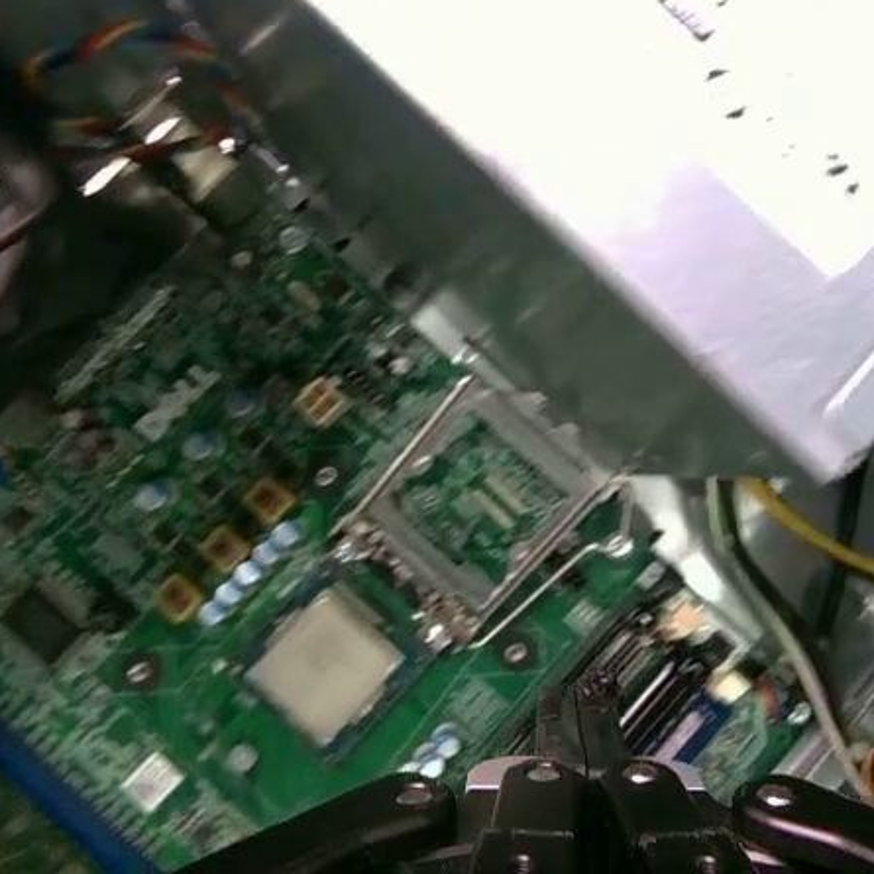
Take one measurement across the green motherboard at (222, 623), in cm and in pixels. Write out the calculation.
Actual span: about 16.0 cm
Edges: (73, 788), (456, 367)
Apparent span = sqrt((456 - 73)^2 + (788 - 367)^2) = 569 px
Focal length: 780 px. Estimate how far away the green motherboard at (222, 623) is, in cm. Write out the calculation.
Distance = focal length * actual span / apparent span = 780 * 16.0 / 569 = 21.9 cm
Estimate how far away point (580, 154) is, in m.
0.093
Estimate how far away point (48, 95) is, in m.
0.159
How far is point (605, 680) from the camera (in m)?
0.225
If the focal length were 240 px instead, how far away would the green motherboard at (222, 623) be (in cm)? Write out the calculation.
Distance = focal length * actual span / apparent span = 240 * 16.0 / 569 = 6.7 cm
